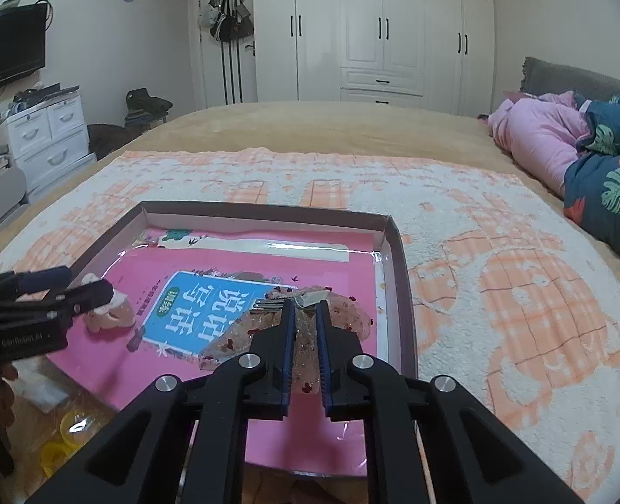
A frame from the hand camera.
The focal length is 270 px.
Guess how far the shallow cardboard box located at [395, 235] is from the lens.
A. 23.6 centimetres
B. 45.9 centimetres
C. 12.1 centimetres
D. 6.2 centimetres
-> A. 23.6 centimetres
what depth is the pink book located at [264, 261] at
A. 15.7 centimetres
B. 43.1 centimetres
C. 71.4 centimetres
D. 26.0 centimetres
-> D. 26.0 centimetres
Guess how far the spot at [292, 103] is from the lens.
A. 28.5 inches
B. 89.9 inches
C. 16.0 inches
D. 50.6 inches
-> D. 50.6 inches
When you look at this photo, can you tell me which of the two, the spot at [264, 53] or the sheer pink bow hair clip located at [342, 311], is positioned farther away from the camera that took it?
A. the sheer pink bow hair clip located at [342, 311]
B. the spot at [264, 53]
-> B. the spot at [264, 53]
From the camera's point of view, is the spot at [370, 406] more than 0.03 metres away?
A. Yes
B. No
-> A. Yes
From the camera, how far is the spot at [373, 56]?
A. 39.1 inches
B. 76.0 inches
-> B. 76.0 inches
